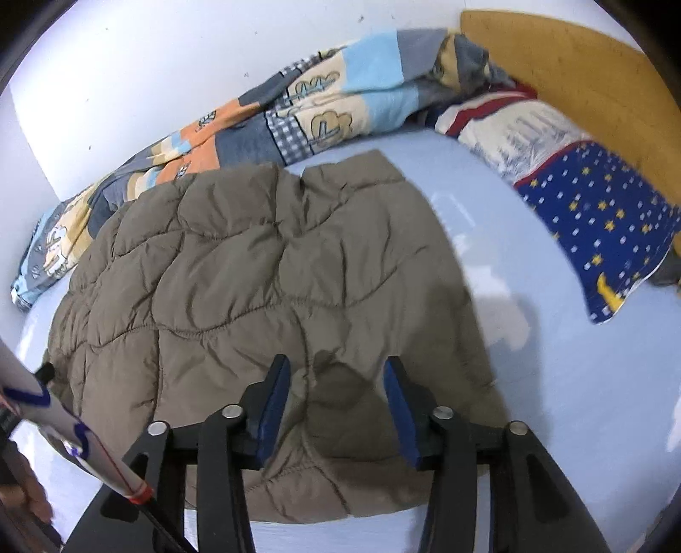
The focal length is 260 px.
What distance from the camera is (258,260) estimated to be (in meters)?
0.175

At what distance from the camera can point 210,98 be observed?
0.669 metres

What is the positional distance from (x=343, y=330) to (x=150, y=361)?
125 mm

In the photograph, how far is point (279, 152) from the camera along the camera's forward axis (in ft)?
1.460

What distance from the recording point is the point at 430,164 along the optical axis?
401mm

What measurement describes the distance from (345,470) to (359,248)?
0.145 meters

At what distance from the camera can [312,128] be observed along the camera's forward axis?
43.2 centimetres

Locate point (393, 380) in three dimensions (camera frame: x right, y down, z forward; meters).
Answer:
(0.023, 0.035, 0.098)

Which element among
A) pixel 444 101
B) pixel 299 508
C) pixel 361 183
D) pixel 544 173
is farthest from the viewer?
pixel 444 101

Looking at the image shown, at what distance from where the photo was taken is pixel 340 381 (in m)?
0.137

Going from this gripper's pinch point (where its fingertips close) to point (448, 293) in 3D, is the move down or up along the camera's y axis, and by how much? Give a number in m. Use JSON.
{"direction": "up", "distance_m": 0.036}

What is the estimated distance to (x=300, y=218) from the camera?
0.752 ft

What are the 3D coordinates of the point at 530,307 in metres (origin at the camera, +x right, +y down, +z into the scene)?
(0.202, 0.015, 0.217)

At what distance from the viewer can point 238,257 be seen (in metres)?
0.174

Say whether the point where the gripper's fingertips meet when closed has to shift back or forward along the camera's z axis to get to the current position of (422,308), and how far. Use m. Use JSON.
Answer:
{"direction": "forward", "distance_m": 0.022}

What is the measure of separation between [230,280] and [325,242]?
0.075 meters

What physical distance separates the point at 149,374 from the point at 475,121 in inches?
25.55

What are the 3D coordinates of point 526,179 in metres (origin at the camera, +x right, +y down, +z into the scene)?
(0.317, -0.188, 0.318)

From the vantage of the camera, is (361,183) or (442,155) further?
(442,155)

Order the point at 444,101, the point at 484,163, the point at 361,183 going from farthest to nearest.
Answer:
the point at 444,101, the point at 484,163, the point at 361,183

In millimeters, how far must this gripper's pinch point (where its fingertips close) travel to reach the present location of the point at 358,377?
17

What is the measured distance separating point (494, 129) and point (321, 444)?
58.9cm

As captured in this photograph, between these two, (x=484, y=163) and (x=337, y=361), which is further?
(x=484, y=163)

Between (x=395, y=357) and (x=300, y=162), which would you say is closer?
(x=395, y=357)

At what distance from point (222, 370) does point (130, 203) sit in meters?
0.212

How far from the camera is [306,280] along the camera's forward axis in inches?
6.72

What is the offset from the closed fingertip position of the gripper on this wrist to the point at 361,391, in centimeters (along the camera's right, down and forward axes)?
(1.2, 1.6, 0.4)
